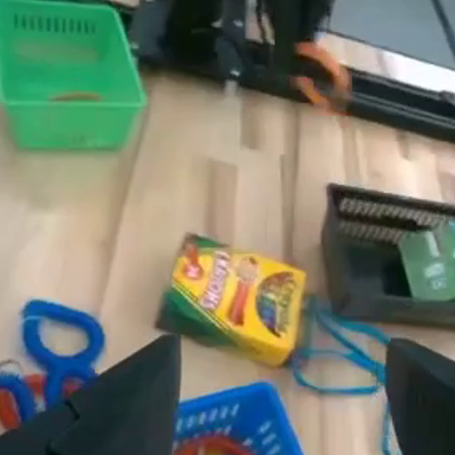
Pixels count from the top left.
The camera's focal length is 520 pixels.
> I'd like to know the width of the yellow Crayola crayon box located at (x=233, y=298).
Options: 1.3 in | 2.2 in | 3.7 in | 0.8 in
3.7 in
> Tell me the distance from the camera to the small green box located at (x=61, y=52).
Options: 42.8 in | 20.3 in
20.3 in
